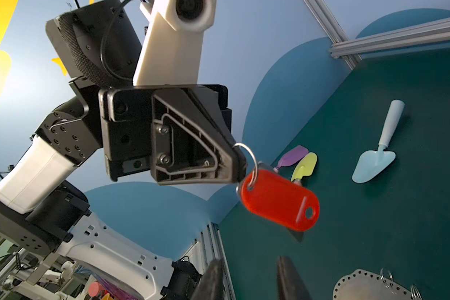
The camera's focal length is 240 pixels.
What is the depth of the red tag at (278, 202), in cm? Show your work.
Physical span ≈ 2.2 cm
Edge pixels: (271, 220), (288, 180)
Apparent span = √((288 − 271)² + (220 − 180)²) = 43 px
Depth = focal length × physical span / apparent span = 240 × 2.2 / 43 = 12.3 cm
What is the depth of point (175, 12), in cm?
15.3
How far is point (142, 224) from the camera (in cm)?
78.3
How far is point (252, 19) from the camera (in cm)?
76.3
